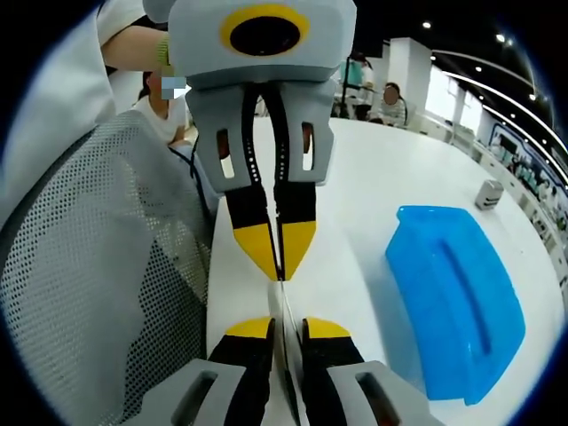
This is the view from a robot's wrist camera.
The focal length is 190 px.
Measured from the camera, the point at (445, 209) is 14 centimetres away.
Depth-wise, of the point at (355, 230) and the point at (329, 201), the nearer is the point at (355, 230).
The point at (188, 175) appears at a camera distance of 18 centimetres.
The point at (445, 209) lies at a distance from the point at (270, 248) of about 18 centimetres.
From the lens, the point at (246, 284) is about 14 centimetres away.
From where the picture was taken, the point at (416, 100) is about 242 centimetres away.
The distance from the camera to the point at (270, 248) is 11 centimetres.
